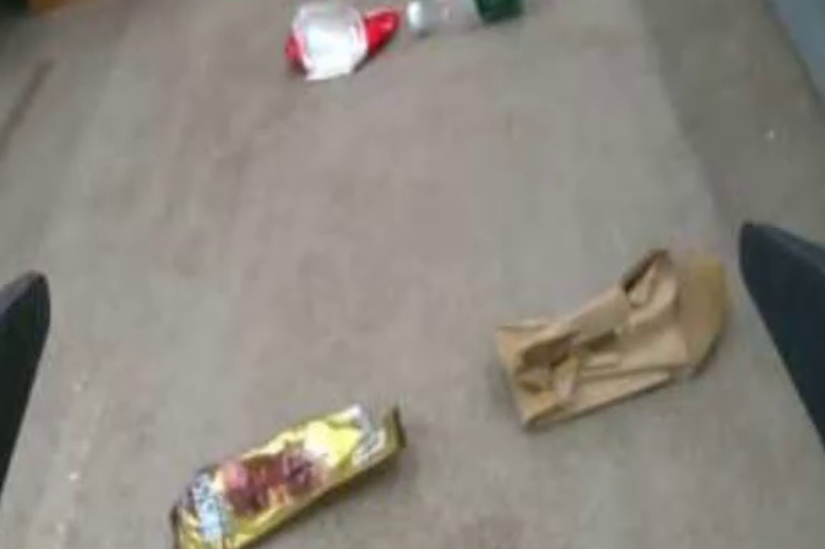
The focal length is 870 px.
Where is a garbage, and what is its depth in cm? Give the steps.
Pixel: (643, 332)
Edge pixels: (506, 374), (726, 293)
Span in pixels = √((726 - 506)² + (374 - 293)²) = 234 px
Actual span ≈ 17.7 cm
Distance from the camera = focal length × actual span / span in pixels = 870 × 17.7 / 234 = 65.8 cm
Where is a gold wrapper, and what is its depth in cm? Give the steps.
Pixel: (255, 491)
Edge pixels: (175, 536), (398, 414)
Span in pixels = √((398 - 175)² + (536 - 414)²) = 254 px
Actual span ≈ 19.9 cm
Distance from the camera = focal length × actual span / span in pixels = 870 × 19.9 / 254 = 68.2 cm
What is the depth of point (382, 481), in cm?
69.9
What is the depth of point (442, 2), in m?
1.159
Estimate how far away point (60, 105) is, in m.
1.433
